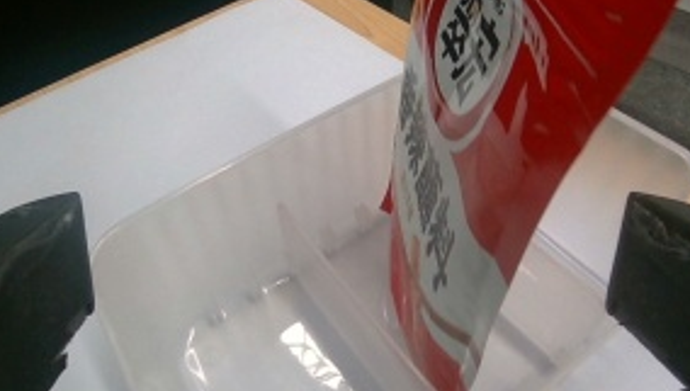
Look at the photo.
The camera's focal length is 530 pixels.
Prompt: how far away is the divider at column 341, row 295 from the camera in this shot
If it isn't there, say 'null'.
Response: 241 millimetres.

Prompt: Locate the pouch and estimate the distance from the camera (millimetres). If it isn't there, say 'null'.
Response: column 506, row 132, 132 millimetres

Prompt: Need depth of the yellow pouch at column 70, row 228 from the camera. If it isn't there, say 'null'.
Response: null

